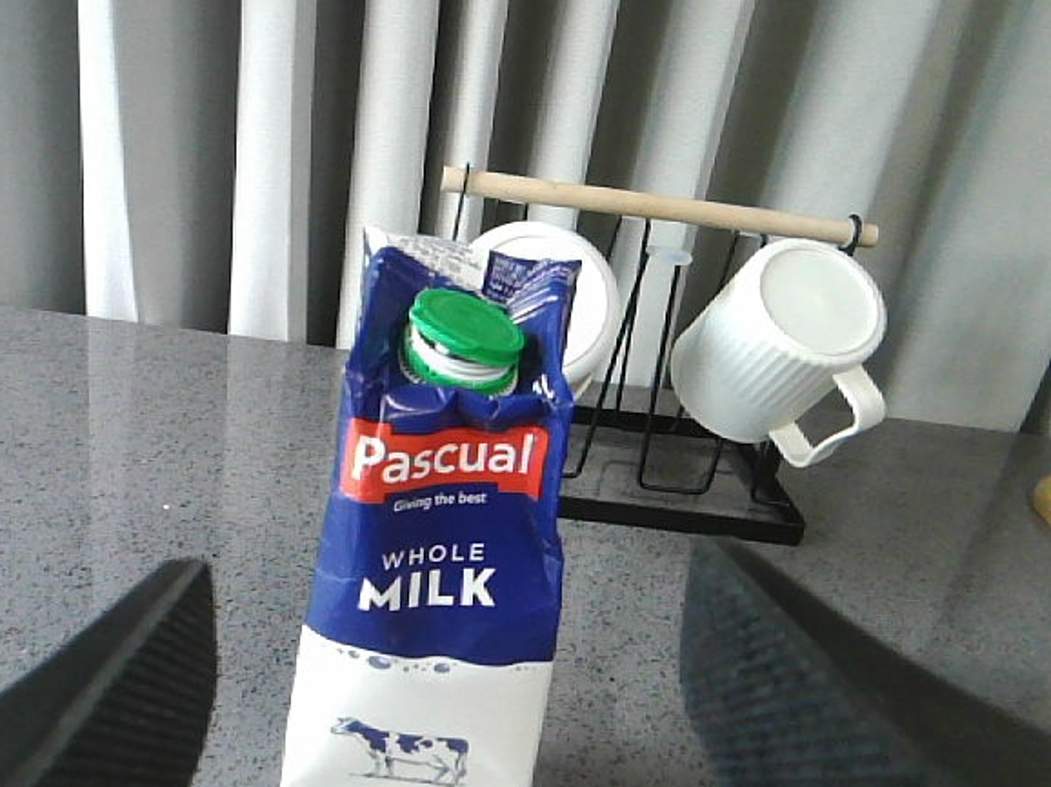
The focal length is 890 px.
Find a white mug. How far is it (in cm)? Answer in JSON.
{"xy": [790, 329], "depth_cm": 44.0}
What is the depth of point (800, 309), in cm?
44.7
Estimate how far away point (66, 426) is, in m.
0.530
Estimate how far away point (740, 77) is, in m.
0.632
